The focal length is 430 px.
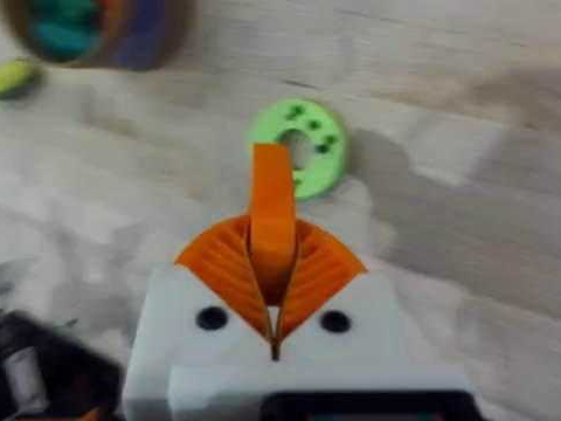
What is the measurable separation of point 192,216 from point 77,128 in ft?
0.59

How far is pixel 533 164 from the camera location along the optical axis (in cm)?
33.3

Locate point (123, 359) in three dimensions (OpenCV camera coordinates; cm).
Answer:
(-19.6, 18.6, 53.0)

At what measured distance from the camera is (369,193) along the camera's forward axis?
15.00 inches

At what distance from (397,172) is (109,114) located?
31.6 centimetres

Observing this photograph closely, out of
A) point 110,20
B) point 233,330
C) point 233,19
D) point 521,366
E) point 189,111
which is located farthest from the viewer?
point 189,111

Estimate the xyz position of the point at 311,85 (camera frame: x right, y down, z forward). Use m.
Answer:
(0.027, -0.111, 0.382)

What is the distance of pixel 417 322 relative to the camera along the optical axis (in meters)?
0.39

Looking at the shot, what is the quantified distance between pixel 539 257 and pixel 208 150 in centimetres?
30.5

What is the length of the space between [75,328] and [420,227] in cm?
44.9

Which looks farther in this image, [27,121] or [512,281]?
[27,121]

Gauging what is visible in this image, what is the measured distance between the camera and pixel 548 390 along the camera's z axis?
0.35m

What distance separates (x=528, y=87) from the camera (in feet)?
1.07

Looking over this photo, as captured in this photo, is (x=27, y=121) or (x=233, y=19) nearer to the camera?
(x=233, y=19)

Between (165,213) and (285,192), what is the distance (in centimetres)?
31.1

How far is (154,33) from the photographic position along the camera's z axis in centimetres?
38.4

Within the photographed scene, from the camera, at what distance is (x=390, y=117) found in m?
0.36

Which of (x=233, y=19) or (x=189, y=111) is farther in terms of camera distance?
(x=189, y=111)

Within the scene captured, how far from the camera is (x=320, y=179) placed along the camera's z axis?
37.3 cm

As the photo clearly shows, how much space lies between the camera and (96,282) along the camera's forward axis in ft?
1.72

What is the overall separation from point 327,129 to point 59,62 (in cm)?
23.5

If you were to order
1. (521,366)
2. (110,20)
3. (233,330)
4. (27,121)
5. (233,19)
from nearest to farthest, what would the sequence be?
(233,330)
(110,20)
(521,366)
(233,19)
(27,121)

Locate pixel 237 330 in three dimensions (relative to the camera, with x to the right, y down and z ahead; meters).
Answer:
(-0.013, 0.037, 0.132)
